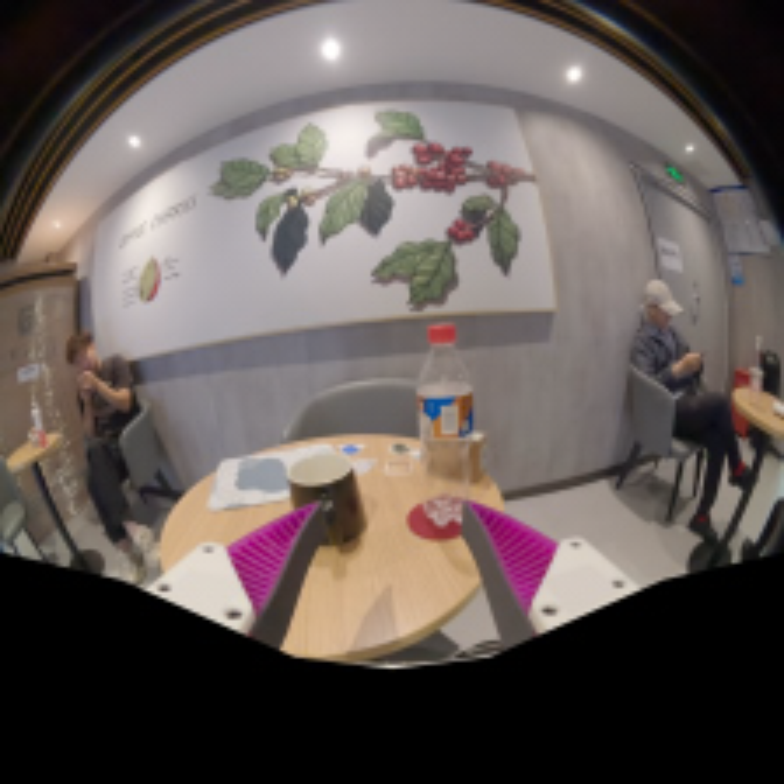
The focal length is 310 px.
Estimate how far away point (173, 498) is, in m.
1.507
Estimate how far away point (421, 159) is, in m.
1.133
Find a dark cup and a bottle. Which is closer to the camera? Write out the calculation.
Dark cup: pixel (327, 481), depth ≈ 34.3 cm
Bottle: pixel (446, 393), depth ≈ 30.7 cm
Comparison: 30.7 < 34.3
Closer: bottle
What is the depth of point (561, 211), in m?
1.209
